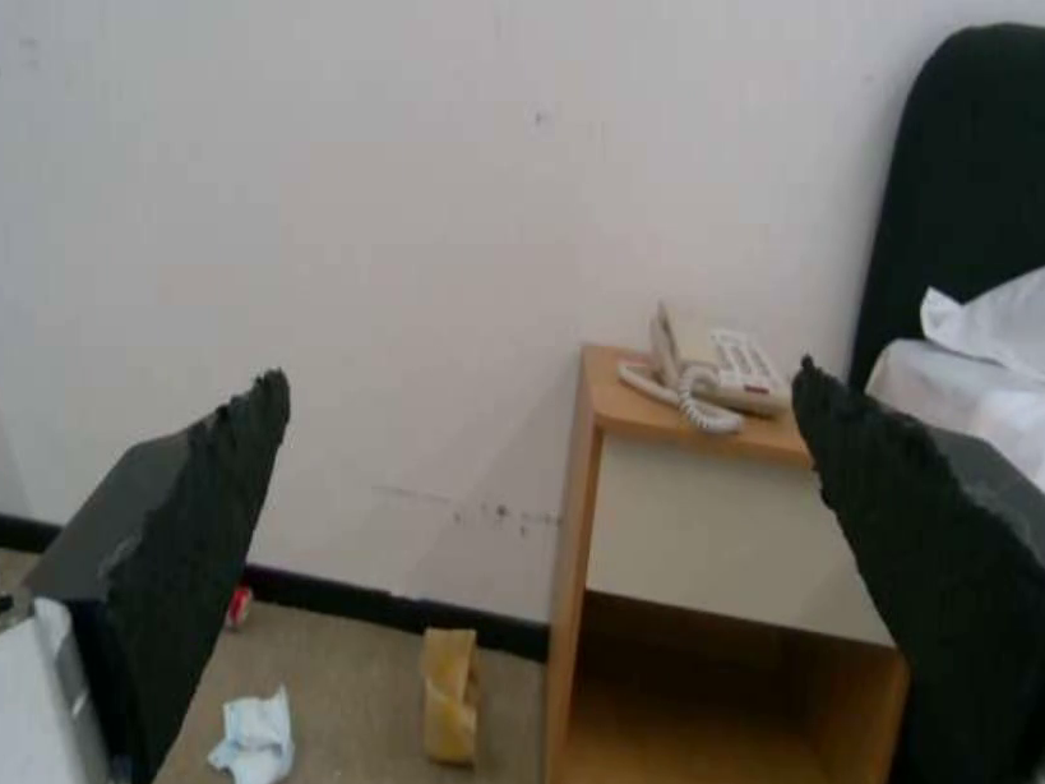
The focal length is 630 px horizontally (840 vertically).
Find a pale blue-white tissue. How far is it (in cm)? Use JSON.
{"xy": [251, 736], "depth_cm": 89.9}
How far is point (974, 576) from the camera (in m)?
0.084
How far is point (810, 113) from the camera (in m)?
0.962
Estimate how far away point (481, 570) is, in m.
1.167
